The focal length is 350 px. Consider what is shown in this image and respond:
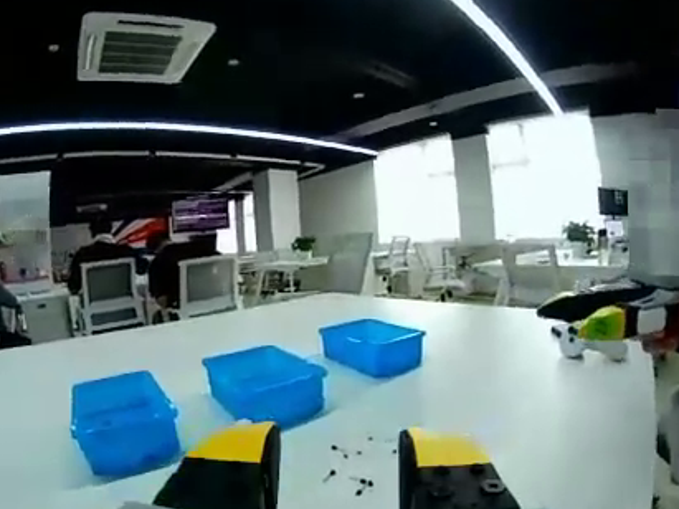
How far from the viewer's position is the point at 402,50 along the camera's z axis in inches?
113.57

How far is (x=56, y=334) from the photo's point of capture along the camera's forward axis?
2184mm

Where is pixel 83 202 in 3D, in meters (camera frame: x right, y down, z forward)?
(-3.982, -0.877, 4.338)

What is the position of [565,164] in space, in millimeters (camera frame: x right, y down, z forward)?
(3019, -1237, 3841)

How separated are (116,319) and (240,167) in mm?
3675

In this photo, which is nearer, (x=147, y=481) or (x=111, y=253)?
(x=147, y=481)

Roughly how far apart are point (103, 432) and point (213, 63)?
321.8 centimetres

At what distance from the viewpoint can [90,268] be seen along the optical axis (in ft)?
6.713

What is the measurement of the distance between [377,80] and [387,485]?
12.727 ft

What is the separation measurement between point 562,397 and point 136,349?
86.1cm

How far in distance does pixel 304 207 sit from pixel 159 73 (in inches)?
146.17

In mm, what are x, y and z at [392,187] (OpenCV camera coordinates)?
(823, -1040, 5324)

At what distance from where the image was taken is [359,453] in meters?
0.317

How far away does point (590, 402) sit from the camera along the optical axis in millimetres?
333

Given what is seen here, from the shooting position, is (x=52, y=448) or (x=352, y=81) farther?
(x=352, y=81)

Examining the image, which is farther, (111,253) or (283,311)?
(111,253)

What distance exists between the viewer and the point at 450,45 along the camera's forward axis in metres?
2.792

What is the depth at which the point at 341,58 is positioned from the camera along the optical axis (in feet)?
9.748

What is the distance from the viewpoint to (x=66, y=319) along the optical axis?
2.282 meters

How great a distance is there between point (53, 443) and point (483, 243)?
4949 millimetres

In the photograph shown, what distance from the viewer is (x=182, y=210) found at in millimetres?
3258

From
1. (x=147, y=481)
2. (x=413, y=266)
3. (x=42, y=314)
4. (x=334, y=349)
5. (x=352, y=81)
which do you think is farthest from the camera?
(x=413, y=266)

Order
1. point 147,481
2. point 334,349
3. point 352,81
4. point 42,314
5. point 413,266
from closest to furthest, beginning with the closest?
point 147,481 < point 334,349 < point 42,314 < point 352,81 < point 413,266
